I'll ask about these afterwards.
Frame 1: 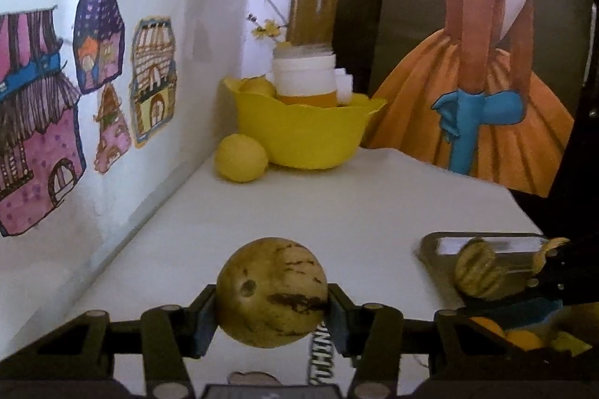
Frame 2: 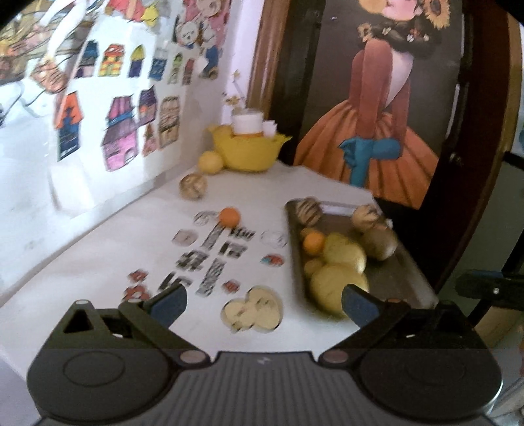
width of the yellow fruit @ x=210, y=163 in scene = 61 mm.
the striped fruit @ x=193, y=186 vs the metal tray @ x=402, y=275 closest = The metal tray.
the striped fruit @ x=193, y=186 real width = 54 mm.
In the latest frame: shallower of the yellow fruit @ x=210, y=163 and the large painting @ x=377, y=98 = The yellow fruit.
